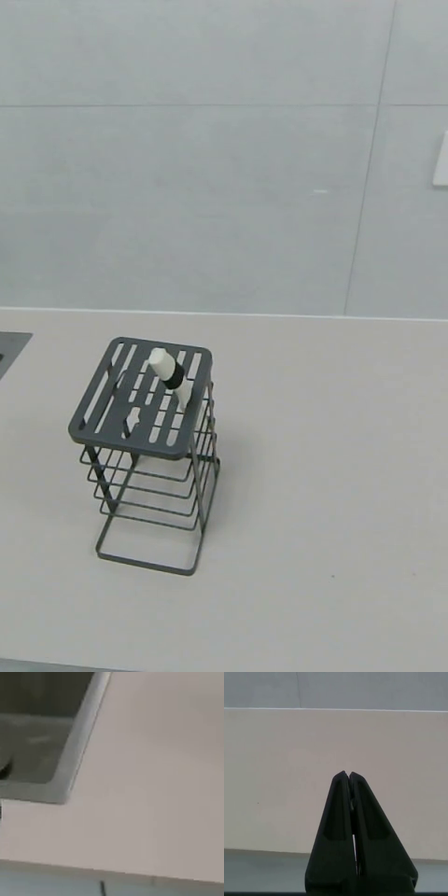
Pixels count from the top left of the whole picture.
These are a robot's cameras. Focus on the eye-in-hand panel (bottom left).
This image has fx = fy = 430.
- Which is farther away in this picture, the spot at pixel [198, 726] or the spot at pixel [16, 858]? Use a full sentence.
- As for the spot at pixel [198, 726] and the spot at pixel [16, 858], the farther away is the spot at pixel [198, 726].
- Depth estimate for the spot at pixel [33, 808], please. (in mm) No need to be exact. Use a full sentence.
- The camera's distance to the spot at pixel [33, 808] comes out to 389 millimeters.
- I wonder if the spot at pixel [129, 705] is further away from the camera than the spot at pixel [100, 784]. Yes or no?
- yes
- Quick sanity check: the spot at pixel [12, 873] more than 500 millimeters out from the camera? Yes or no?
- no
